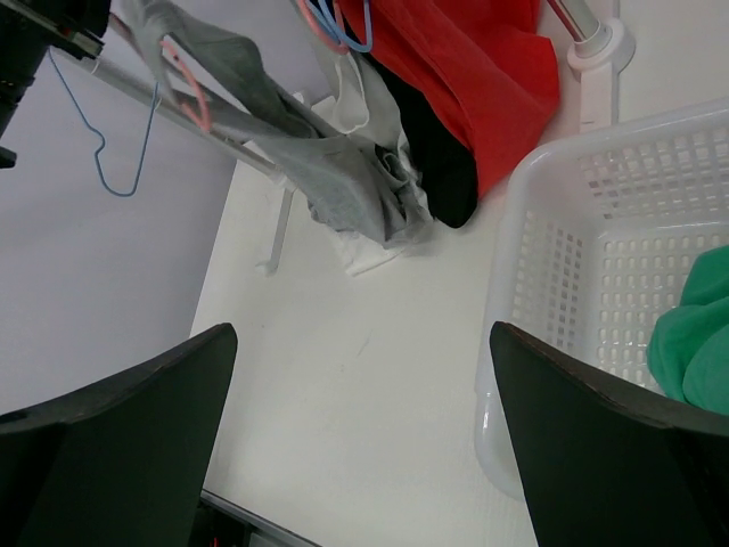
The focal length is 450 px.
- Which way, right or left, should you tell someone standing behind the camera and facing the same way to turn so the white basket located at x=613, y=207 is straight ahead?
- Right.
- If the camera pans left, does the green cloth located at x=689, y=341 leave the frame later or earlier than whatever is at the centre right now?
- Earlier.
